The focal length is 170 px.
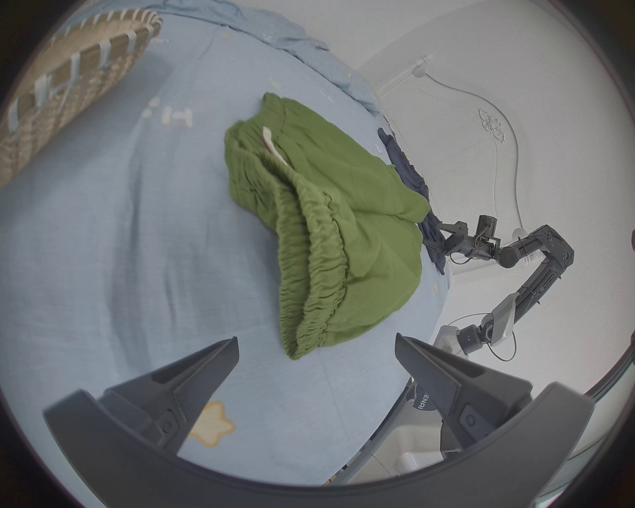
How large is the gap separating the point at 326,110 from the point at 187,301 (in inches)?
17.17

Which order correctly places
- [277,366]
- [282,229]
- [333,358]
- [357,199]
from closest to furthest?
1. [282,229]
2. [277,366]
3. [333,358]
4. [357,199]

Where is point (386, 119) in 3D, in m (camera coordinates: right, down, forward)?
(0.443, -0.864, 0.879)

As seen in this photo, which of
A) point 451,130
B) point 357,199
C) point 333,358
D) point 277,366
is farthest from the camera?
point 451,130

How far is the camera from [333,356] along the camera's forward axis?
0.15 meters

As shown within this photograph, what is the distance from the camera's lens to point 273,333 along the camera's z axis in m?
0.12

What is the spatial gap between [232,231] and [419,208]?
0.46 meters

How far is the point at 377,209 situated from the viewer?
0.835 ft

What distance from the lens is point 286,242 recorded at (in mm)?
93

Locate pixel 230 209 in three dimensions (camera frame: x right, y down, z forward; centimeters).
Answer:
(-6.9, -3.6, 12.6)

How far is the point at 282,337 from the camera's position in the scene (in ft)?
0.39

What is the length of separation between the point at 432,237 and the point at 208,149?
70.1 cm

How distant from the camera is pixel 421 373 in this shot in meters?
0.06

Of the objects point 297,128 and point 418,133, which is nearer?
point 297,128

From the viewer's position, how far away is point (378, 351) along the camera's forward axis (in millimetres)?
193

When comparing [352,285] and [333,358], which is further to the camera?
[333,358]

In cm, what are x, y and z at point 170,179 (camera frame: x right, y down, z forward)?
(-10.8, -5.5, 9.6)

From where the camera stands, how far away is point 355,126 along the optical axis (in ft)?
1.37

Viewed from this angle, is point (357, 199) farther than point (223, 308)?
Yes

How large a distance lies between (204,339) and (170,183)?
0.11 m

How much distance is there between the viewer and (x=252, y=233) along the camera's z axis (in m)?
0.14

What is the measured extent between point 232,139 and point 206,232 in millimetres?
70

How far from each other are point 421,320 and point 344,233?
1.145 feet
